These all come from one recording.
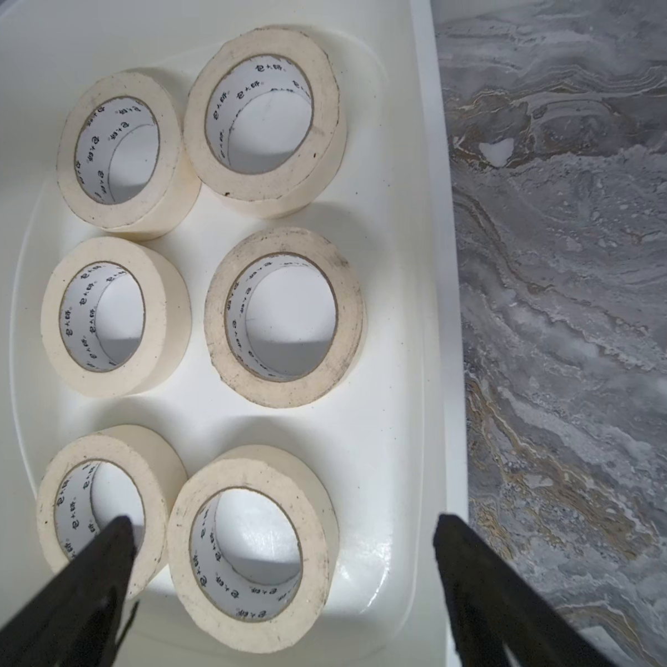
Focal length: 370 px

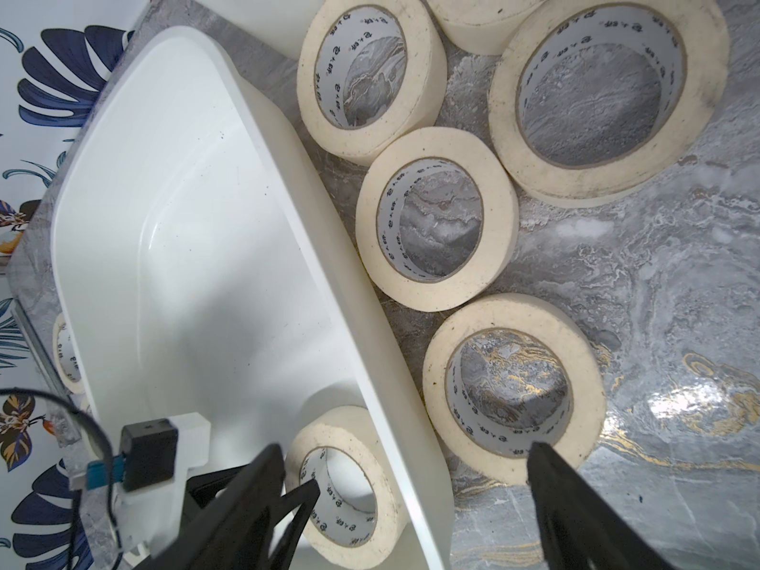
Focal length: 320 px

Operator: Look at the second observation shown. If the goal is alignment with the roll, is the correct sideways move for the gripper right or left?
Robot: right
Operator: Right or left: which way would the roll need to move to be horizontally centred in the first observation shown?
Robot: right
